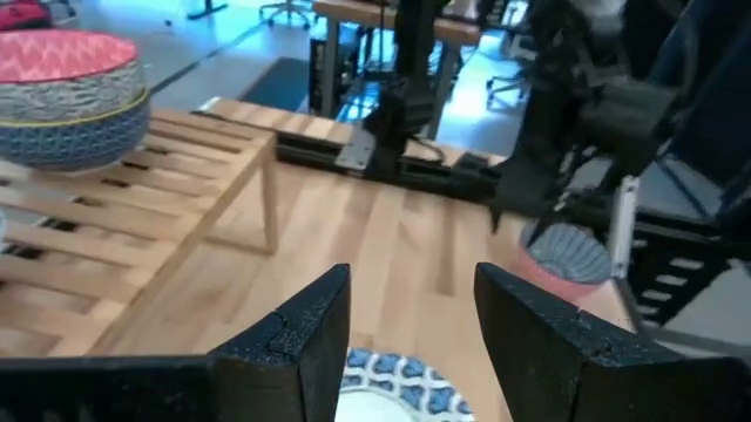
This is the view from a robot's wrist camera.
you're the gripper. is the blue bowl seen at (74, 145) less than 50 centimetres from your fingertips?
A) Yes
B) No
A
